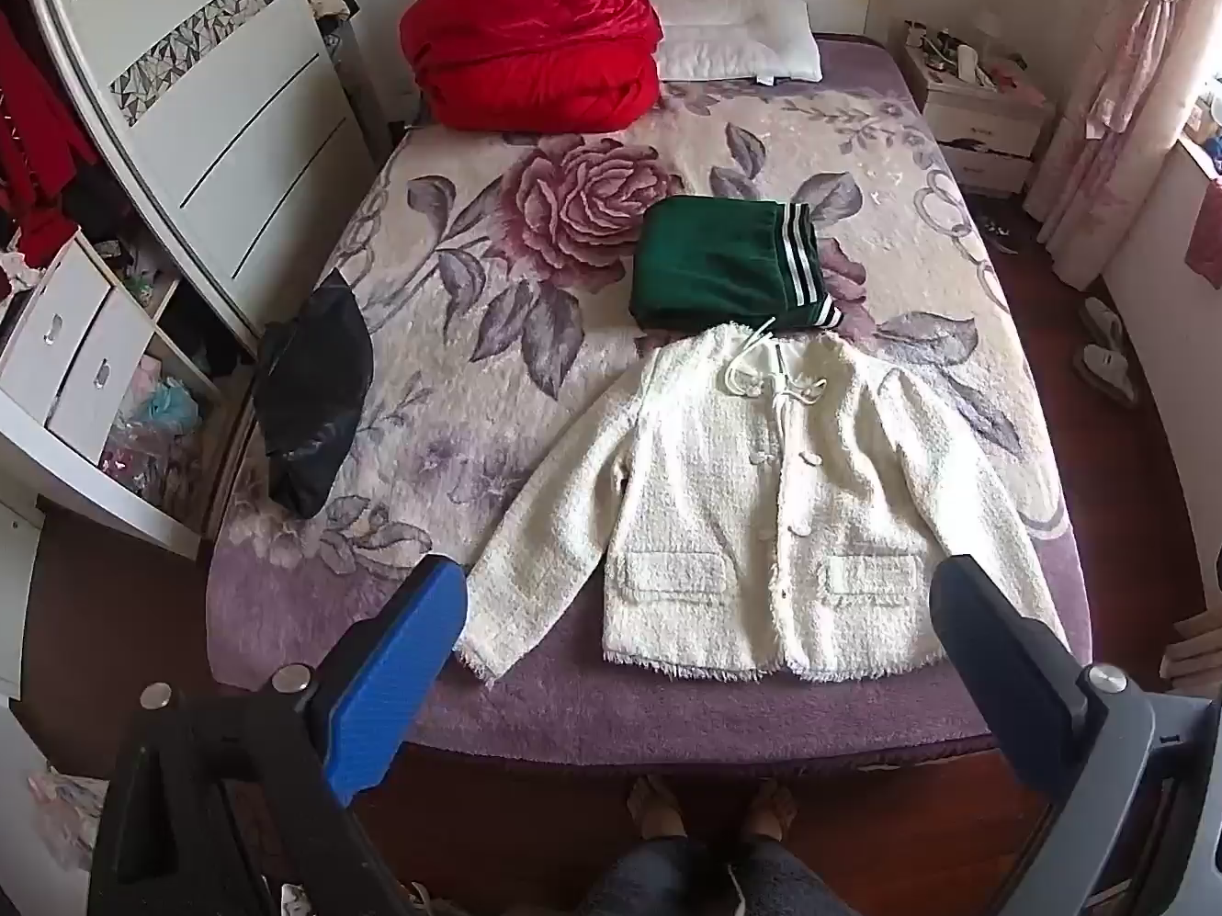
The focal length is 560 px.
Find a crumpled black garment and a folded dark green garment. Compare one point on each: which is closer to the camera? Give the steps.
Crumpled black garment: pixel (310, 402), depth ≈ 79.2 cm
Folded dark green garment: pixel (728, 265), depth ≈ 91.6 cm
Depths: 79.2 < 91.6
Closer: crumpled black garment
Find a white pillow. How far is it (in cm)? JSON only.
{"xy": [745, 41], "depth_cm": 136.8}
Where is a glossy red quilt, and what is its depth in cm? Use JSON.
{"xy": [531, 31], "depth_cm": 107.9}
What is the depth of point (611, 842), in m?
0.848
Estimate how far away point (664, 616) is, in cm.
68.1
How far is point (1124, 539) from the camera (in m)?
1.103
